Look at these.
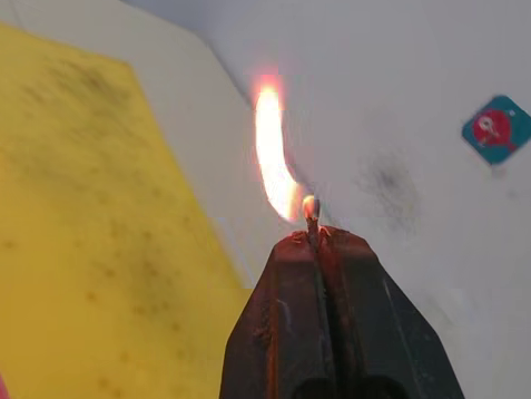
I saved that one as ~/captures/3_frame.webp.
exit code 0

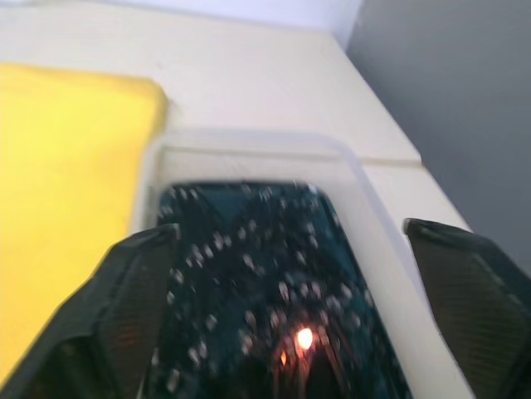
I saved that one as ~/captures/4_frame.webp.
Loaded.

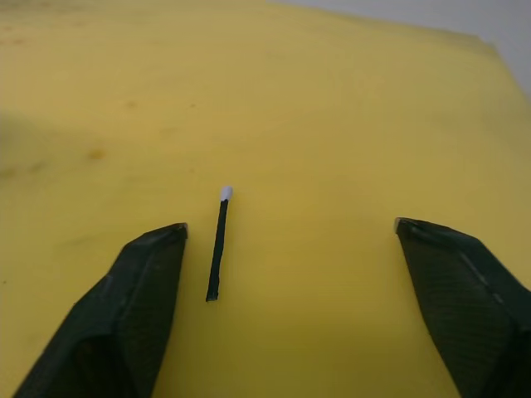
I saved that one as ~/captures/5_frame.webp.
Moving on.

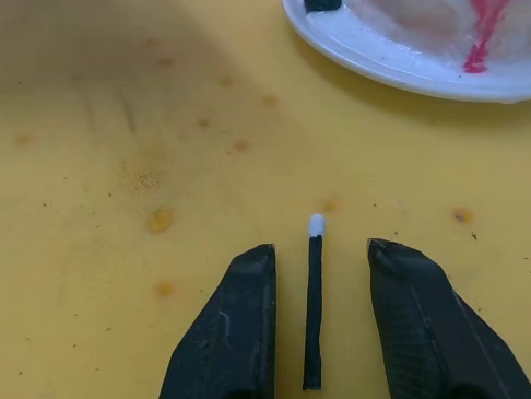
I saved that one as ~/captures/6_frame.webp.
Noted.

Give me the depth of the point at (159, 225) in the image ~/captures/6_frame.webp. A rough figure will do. roughly 0.11 metres
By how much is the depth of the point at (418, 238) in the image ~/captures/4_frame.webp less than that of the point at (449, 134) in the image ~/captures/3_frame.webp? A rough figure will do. 0.47 metres
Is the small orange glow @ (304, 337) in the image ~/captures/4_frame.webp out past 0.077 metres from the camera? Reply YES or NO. YES
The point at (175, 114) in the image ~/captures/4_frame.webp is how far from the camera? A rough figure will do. roughly 0.33 metres
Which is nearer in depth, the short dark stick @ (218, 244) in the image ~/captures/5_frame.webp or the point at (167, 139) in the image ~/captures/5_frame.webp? the short dark stick @ (218, 244) in the image ~/captures/5_frame.webp
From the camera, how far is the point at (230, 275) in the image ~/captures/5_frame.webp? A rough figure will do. roughly 0.10 metres
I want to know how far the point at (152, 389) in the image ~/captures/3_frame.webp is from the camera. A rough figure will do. roughly 0.27 metres
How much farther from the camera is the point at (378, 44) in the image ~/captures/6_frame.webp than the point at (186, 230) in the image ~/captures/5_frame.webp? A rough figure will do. 0.04 metres
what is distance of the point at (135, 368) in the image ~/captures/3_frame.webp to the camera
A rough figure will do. roughly 0.27 metres
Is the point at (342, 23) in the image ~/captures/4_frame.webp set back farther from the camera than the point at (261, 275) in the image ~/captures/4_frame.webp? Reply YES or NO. YES
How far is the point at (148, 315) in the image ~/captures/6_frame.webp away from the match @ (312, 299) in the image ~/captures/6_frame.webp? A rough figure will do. roughly 0.04 metres
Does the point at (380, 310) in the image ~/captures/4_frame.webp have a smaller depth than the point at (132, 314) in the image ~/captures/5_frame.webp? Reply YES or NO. NO
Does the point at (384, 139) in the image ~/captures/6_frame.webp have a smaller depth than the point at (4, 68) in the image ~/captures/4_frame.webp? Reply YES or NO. YES
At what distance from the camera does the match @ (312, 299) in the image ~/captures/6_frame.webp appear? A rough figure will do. roughly 0.09 metres
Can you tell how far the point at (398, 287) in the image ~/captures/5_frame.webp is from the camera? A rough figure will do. roughly 0.10 metres
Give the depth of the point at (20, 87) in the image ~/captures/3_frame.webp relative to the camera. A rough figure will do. roughly 0.37 metres
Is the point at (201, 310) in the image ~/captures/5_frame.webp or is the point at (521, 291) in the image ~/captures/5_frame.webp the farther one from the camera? the point at (201, 310) in the image ~/captures/5_frame.webp
